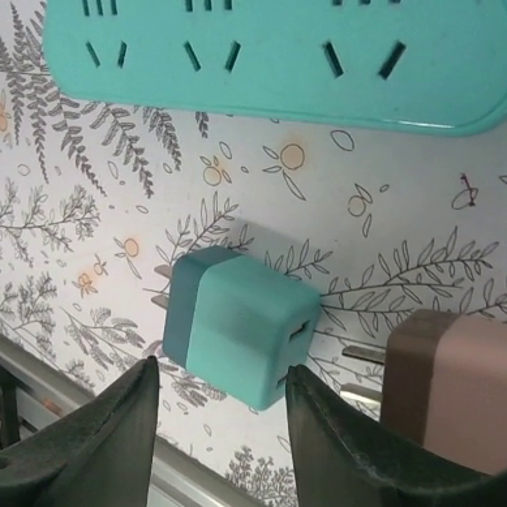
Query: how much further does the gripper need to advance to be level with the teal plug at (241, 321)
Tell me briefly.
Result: 0.7 inches along the approach axis.
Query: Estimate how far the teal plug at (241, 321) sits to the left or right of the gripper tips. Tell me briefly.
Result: I'd say 0.2 inches to the right.
